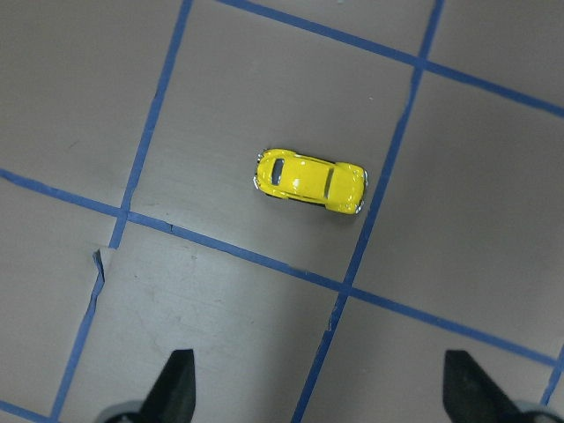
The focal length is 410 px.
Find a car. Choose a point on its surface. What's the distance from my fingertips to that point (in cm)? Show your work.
Where the fingertips would meet: pixel (315, 359), depth ≈ 16.0 cm
Car: pixel (286, 175), depth ≈ 38.5 cm
Forward = object depth - fingertip depth = 38.5 - 16.0 = 22.5 cm
Right of the fingertips ≈ -1.1 cm
Down from the fingertips ≈ -9.2 cm
Total distance = √(forward² + right² + down²) = √(22.5² + (-1.1)² + (-9.2)²) = 24.3 cm
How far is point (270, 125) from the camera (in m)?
0.42
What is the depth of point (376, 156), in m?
0.42
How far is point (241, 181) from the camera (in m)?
0.42
